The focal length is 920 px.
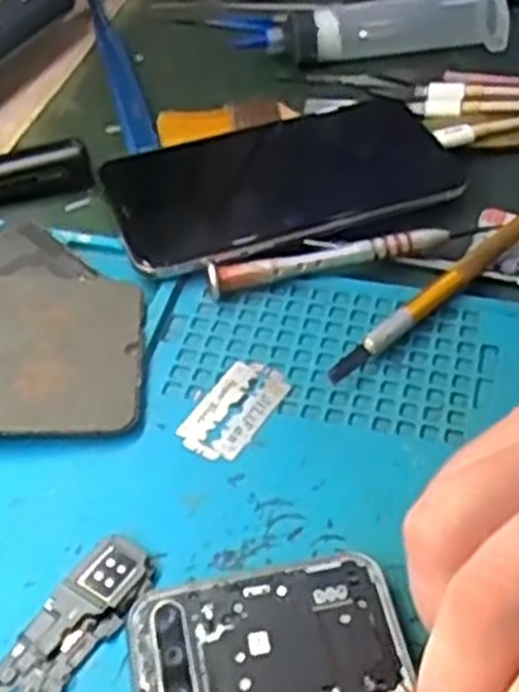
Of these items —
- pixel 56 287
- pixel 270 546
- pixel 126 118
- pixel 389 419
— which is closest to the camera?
pixel 270 546

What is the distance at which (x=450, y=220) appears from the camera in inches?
14.64

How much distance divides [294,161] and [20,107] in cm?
13.8

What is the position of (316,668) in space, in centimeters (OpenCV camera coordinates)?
(1.5, 8.4, 23.8)

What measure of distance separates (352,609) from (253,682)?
0.110ft

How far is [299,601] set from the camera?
25.1cm

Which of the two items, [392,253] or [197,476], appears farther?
[392,253]

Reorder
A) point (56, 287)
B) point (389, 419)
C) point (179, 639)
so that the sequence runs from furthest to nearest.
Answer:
point (56, 287), point (389, 419), point (179, 639)

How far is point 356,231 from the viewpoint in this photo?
36.6cm

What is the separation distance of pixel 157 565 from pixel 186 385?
0.226 ft

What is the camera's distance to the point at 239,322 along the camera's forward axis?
335mm

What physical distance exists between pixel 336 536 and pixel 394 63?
0.26m

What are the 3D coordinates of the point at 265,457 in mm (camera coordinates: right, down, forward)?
(2, 36, 292)

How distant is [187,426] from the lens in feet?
0.99

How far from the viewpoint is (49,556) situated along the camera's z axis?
10.74 inches

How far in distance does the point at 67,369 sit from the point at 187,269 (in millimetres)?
64

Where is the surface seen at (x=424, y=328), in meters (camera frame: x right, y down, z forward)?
(0.060, -0.006, 0.330)

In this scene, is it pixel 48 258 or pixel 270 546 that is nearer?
pixel 270 546

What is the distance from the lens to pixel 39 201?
386 millimetres

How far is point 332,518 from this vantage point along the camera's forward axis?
277mm

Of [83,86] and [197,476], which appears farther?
[83,86]

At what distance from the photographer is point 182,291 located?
345mm

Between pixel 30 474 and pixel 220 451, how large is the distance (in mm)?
59
